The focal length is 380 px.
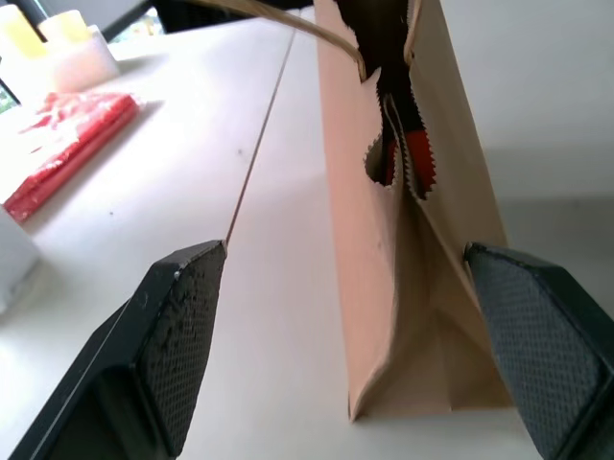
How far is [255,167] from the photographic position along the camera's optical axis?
1.066ft

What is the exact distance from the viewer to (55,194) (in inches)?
14.70

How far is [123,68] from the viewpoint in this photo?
0.563m

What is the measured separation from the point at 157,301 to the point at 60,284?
0.274 metres

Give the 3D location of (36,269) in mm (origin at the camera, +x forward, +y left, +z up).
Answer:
(302, 218, -32)

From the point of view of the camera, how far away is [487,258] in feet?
0.290

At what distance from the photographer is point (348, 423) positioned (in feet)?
0.540

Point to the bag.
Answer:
[402, 267]

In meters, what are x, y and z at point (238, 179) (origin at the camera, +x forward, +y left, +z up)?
(0.319, 0.058, 0.042)

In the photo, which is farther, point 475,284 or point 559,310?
point 475,284

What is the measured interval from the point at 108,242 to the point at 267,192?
135mm

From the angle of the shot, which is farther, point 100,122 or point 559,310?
point 100,122

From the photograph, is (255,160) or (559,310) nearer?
(559,310)

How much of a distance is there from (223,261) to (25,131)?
0.454 meters

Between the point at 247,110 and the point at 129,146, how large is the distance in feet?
0.435

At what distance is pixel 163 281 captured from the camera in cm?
6.9

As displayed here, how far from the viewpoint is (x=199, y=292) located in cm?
8.0

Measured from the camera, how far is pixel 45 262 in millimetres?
306
